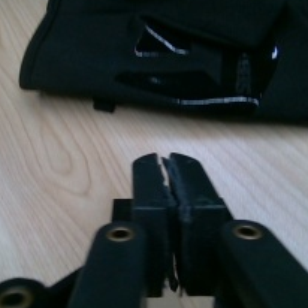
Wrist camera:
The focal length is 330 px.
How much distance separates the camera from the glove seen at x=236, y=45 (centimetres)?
Roughly 15.9cm from the viewpoint.

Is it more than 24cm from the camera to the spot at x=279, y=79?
no

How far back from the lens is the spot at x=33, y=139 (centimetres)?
It's about 15.3cm away.

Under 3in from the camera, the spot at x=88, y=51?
no

